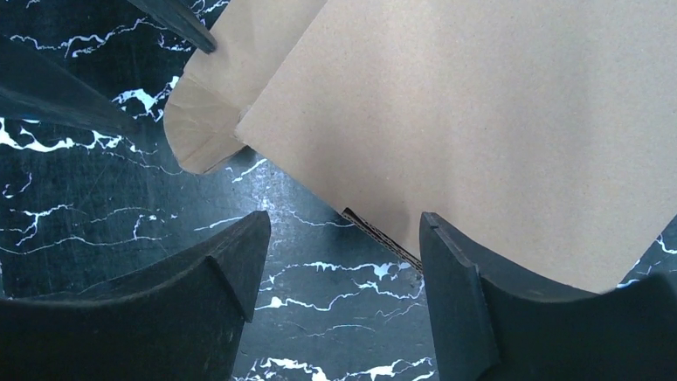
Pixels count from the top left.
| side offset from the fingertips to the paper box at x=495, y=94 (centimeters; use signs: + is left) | -6.7 |
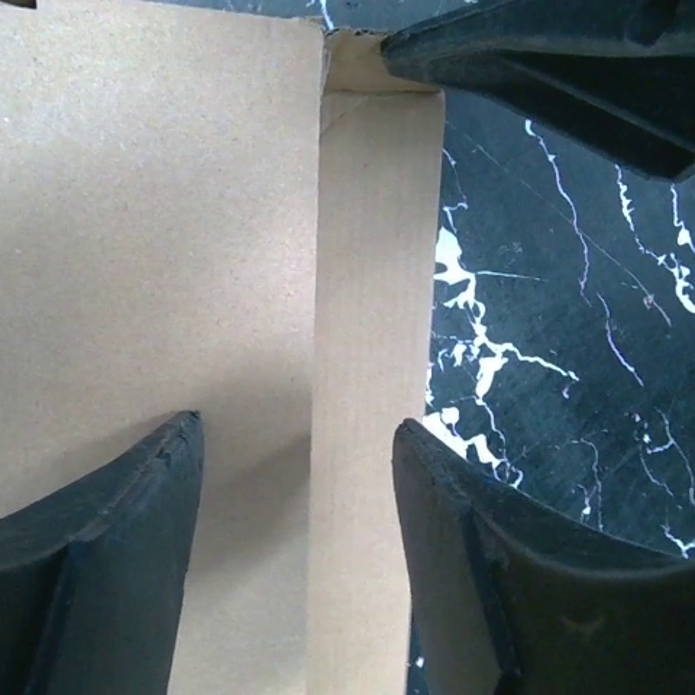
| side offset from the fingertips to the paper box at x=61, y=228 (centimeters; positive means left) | +4.8 |
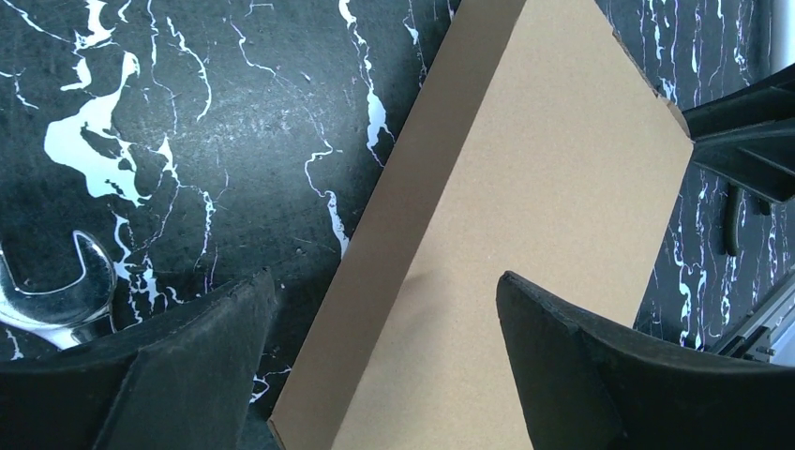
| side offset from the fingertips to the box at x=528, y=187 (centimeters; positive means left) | -6.8 |
